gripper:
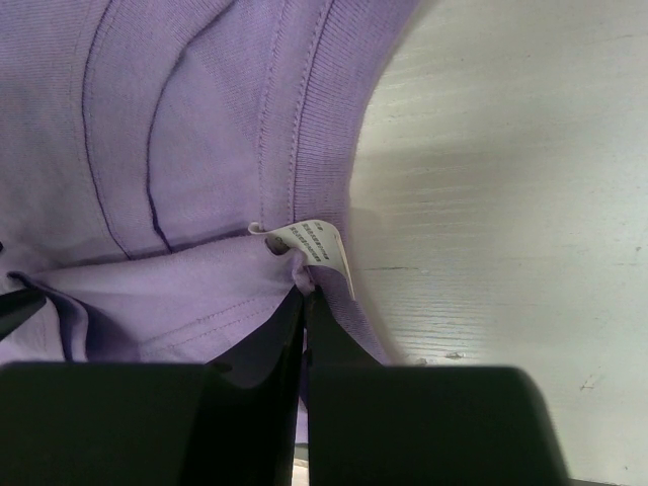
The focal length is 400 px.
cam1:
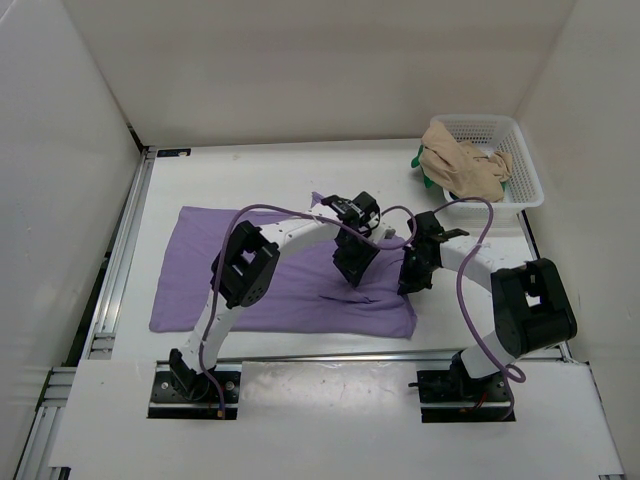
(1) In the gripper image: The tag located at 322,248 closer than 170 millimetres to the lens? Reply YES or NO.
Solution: YES
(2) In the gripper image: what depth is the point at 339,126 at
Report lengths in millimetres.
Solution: 104 millimetres
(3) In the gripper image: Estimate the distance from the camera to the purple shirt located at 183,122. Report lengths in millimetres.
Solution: 114 millimetres
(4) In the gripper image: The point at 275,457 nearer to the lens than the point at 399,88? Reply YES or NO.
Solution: YES
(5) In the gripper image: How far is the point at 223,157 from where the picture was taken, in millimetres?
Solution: 119 millimetres
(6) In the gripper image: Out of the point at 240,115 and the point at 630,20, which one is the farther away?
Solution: the point at 240,115
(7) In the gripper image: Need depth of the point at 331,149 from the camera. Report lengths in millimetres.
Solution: 108 millimetres
